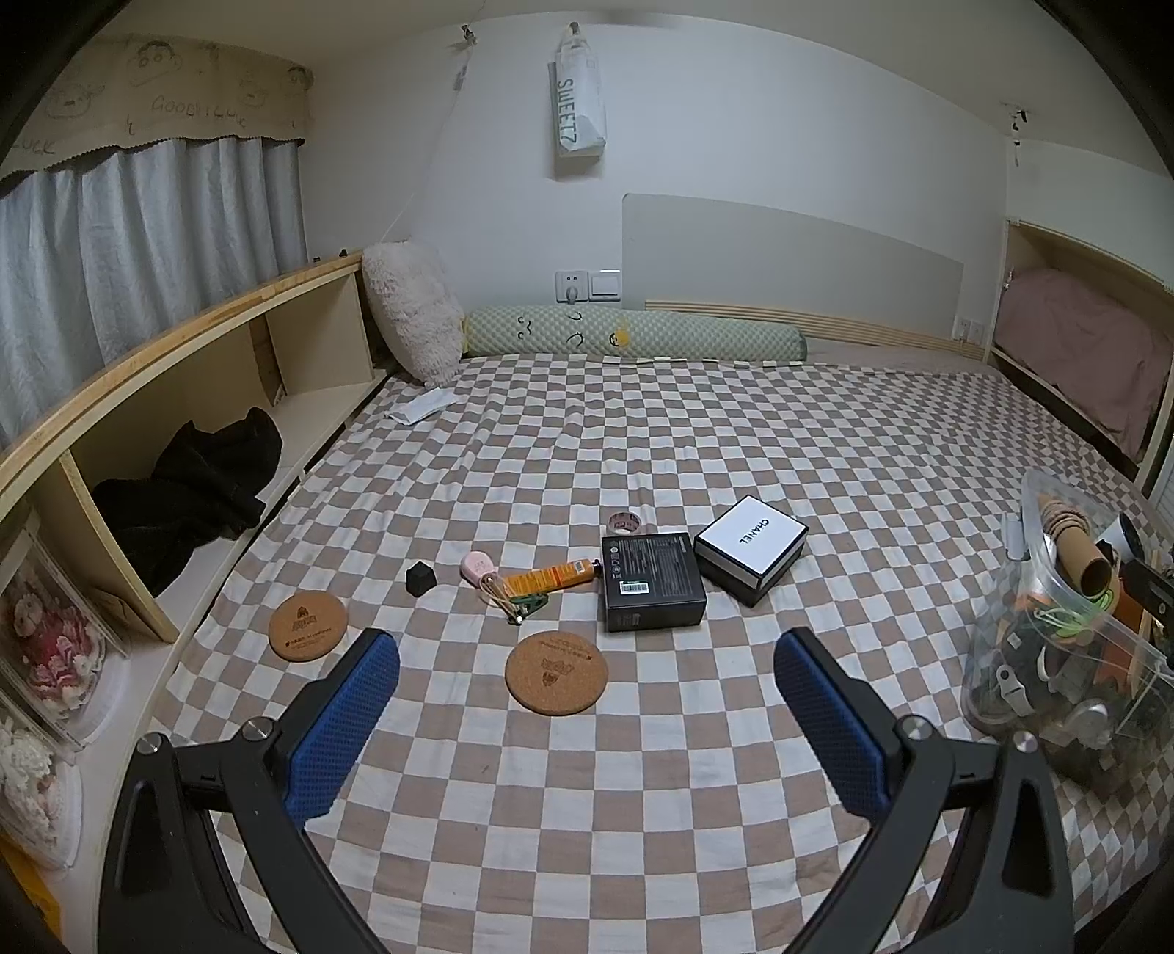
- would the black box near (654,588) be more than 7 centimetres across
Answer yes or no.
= yes
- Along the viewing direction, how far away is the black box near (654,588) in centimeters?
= 44.3
